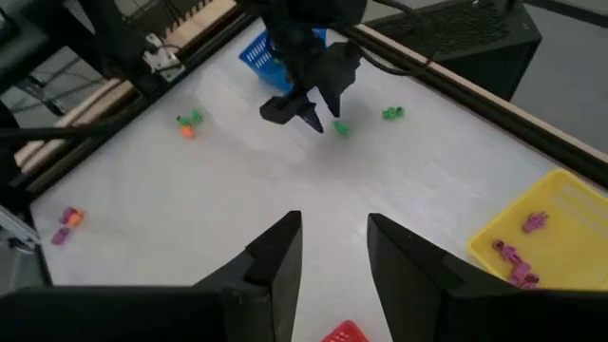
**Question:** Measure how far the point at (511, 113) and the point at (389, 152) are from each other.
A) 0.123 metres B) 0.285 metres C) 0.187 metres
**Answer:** C) 0.187 metres

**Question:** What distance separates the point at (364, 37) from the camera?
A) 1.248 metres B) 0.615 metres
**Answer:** B) 0.615 metres

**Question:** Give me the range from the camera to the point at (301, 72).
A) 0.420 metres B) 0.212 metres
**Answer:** A) 0.420 metres

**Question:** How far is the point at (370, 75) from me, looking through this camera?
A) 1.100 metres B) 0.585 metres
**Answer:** B) 0.585 metres

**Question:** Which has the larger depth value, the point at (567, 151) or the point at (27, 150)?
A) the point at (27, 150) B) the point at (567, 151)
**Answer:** A) the point at (27, 150)

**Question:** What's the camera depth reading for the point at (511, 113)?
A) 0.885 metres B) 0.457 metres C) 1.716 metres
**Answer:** B) 0.457 metres

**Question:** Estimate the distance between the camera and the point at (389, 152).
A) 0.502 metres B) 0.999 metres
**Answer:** A) 0.502 metres

